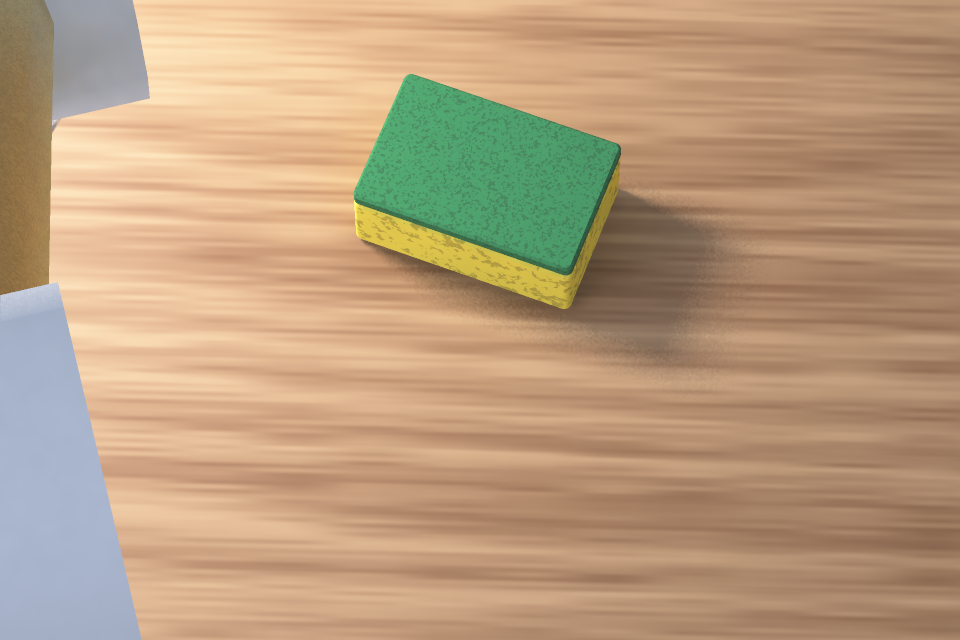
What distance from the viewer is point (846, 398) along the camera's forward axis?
1.45 metres

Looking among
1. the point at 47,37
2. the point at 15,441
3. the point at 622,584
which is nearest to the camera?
the point at 15,441

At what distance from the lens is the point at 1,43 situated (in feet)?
2.98

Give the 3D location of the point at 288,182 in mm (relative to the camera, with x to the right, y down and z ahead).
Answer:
(-74, -53, 1486)

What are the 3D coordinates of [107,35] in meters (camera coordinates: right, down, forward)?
(-0.094, -0.072, 0.968)

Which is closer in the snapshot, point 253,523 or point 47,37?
point 47,37

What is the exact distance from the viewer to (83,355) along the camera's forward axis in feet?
4.78

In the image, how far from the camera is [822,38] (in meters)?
1.51

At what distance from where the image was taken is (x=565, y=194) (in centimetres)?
144.3

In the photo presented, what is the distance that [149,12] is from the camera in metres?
1.52

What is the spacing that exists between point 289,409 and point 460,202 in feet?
0.33

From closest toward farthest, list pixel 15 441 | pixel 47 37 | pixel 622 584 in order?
pixel 15 441
pixel 47 37
pixel 622 584

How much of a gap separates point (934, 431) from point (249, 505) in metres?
0.26

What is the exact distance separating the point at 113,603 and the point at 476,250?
721 mm

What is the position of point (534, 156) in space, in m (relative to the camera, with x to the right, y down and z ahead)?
(0.021, -0.062, 1.450)

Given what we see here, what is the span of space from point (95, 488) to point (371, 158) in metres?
0.73

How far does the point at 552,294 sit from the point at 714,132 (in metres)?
0.10

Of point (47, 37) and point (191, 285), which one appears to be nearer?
point (47, 37)

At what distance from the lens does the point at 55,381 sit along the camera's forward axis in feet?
2.42

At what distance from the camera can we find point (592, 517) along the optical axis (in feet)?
4.69

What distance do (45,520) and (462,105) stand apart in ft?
2.44

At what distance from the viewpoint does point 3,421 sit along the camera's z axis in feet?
2.40
